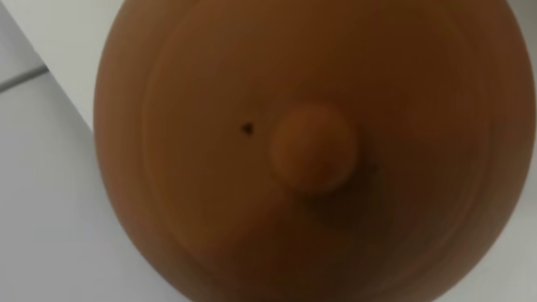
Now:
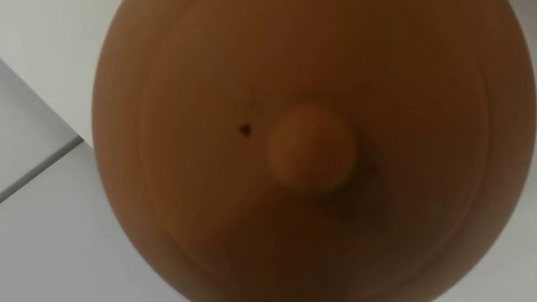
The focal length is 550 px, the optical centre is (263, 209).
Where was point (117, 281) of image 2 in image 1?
[56, 224]
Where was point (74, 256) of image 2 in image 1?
[16, 189]
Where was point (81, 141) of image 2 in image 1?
[45, 72]
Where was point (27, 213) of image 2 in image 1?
out of view
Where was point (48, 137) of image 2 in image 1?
[12, 60]
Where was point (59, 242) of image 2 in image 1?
[2, 171]
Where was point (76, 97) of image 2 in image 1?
[52, 23]
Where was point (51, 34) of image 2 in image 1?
out of view
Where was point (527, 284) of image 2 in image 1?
[463, 288]
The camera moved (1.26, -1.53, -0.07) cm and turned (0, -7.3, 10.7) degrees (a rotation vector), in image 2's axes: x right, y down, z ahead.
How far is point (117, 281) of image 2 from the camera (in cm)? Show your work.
In image 1: (56, 224)
Lens distortion: small
Without the rotation = (56, 224) rotated by (0, 7.3, -10.7) degrees = (138, 254)
Disparity in y = 254 − 281 = -27 px
Pixels from centre = 254 − 209 = 45 px
Depth = (focal length × move down − pixels from centre × move ahead) ÷ disparity = (550 × (-1.53) − 45 × (-0.07)) ÷ (-27) = (-841.5 − (-3.15)) ÷ (-27) = -838.35 ÷ (-27) = 31.1 cm
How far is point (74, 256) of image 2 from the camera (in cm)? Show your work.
In image 1: (16, 189)
Lens distortion: small
Without the rotation = (16, 189) rotated by (0, 7.3, -10.7) degrees = (96, 228)
Disparity in y = 228 − 256 = -28 px
Pixels from centre = 228 − 209 = 19 px
Depth = (focal length × move down − pixels from centre × move ahead) ÷ disparity = (550 × (-1.53) − 19 × (-0.07)) ÷ (-28) = (-841.5 − (-1.33)) ÷ (-28) = -840.17 ÷ (-28) = 30.0 cm
